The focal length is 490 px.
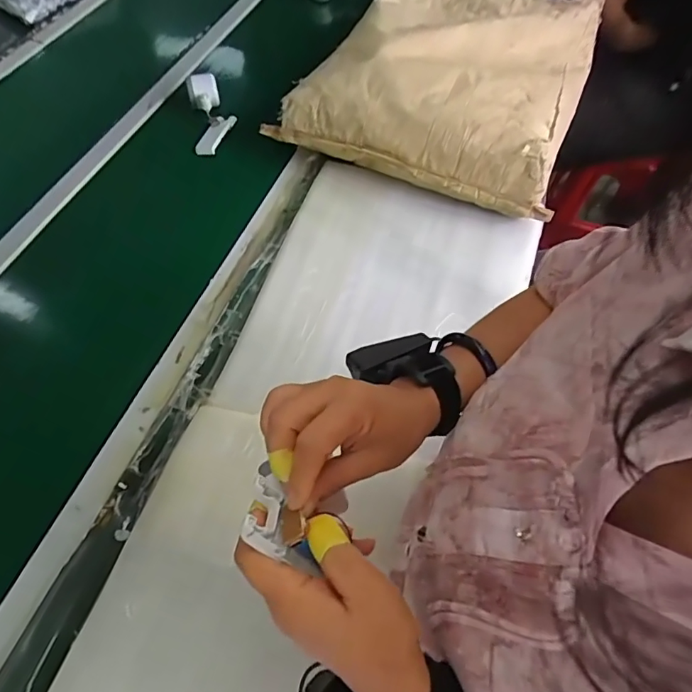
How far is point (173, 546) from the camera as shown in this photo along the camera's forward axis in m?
0.536

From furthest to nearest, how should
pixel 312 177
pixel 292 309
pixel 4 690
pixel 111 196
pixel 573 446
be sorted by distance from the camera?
pixel 111 196
pixel 312 177
pixel 292 309
pixel 4 690
pixel 573 446

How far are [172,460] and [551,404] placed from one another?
1.499ft

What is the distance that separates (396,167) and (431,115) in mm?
94

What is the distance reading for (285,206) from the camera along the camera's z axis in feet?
2.622

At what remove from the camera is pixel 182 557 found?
53.3 centimetres

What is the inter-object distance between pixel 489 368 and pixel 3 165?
112.3cm

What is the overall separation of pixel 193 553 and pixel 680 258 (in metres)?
0.517

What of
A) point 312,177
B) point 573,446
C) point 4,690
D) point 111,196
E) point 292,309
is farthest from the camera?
point 111,196

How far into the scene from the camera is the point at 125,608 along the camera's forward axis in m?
0.502

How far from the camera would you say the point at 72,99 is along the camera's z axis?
1347mm

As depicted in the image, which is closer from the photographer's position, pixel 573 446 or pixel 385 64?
pixel 573 446

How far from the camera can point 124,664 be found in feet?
1.598

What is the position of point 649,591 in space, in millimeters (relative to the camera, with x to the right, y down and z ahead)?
(123, 100, 204)

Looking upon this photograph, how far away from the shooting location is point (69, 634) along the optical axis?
0.513 meters

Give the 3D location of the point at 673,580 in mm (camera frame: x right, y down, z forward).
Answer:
(131, 93, 199)

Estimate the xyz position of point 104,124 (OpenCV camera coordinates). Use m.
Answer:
(-0.716, -0.658, 1.437)

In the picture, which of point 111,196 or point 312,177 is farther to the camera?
point 111,196

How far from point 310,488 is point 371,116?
643 mm

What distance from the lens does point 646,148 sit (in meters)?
1.374

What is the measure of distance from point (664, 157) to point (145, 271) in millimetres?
1495

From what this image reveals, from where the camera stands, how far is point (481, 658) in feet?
0.885

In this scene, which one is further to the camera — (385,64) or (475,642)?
(385,64)
